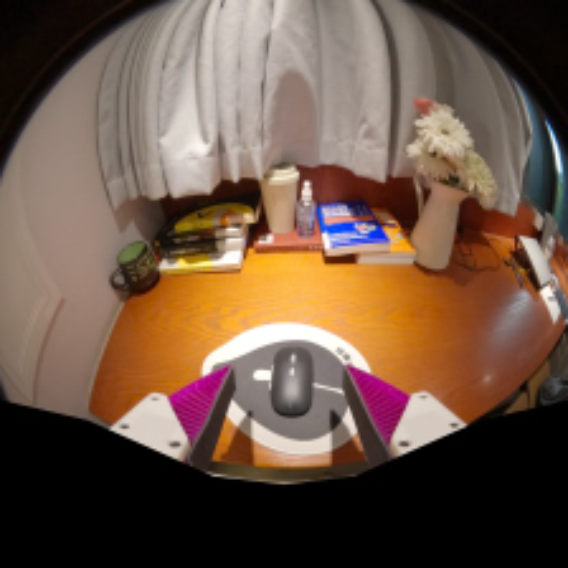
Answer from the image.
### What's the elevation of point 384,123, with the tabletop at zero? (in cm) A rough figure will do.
about 31 centimetres

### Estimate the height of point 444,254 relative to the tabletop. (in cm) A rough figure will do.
about 5 centimetres

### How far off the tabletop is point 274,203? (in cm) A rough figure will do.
about 11 centimetres

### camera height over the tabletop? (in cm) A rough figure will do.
about 32 centimetres

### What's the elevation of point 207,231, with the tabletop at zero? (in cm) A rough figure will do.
about 7 centimetres

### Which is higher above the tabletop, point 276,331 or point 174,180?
point 174,180

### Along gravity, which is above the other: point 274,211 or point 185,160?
point 185,160

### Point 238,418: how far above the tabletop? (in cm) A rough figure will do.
about 0 centimetres

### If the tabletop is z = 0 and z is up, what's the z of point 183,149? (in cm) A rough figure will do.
about 28 centimetres

